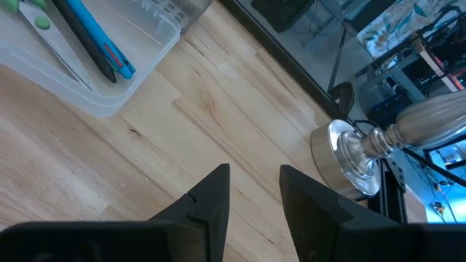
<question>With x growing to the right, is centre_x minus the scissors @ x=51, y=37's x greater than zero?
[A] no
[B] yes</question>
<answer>B</answer>
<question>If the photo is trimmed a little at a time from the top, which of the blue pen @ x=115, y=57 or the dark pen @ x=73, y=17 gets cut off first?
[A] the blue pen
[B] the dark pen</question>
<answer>B</answer>
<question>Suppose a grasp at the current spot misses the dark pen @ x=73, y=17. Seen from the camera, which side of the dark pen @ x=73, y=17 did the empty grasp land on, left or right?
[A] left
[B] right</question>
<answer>B</answer>
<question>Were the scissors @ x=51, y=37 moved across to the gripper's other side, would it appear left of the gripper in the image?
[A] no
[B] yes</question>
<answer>A</answer>
